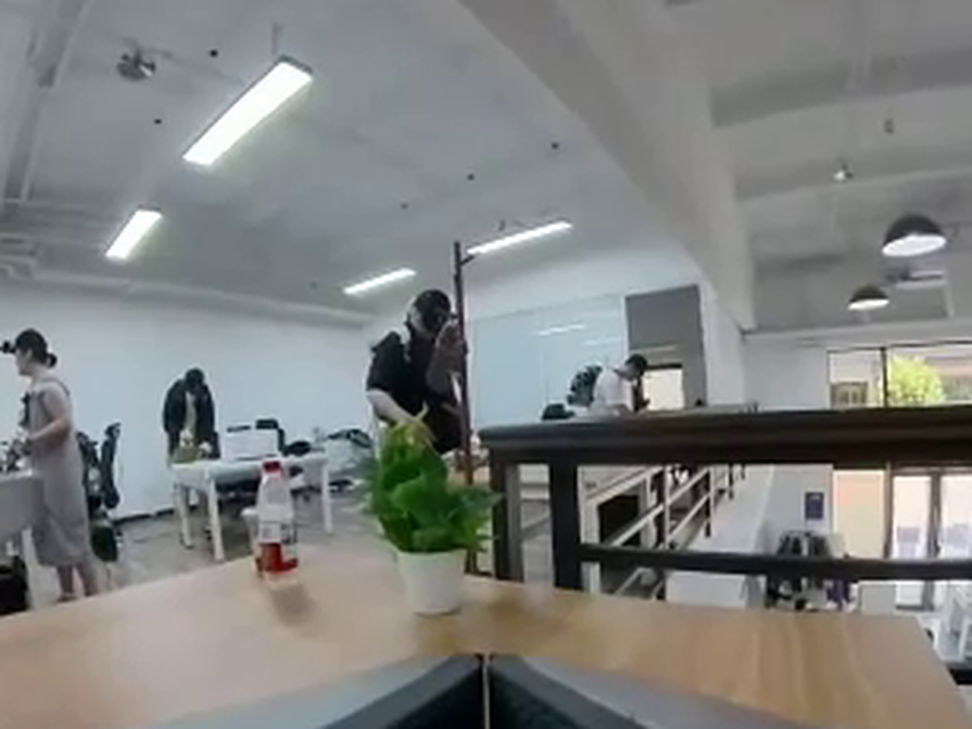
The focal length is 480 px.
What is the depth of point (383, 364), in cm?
229.3
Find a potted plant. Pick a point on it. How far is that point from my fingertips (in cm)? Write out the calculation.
Where the fingertips would meet: at (457, 650), depth ≈ 10.7 cm
Potted plant: at (433, 522), depth ≈ 59.5 cm
Forward = object depth - fingertip depth = 59.5 - 10.7 = 48.8 cm
Right of the fingertips ≈ -6.0 cm
Down from the fingertips ≈ 7.0 cm
Straight-line distance = sqrt(forward^2 + right^2 + down^2) = sqrt(48.8^2 + (-6.0)^2 + 7.0^2) = 49.7 cm
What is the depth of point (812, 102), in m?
2.880
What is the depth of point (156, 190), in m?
3.881
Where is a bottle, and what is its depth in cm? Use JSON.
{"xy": [272, 500], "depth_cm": 72.9}
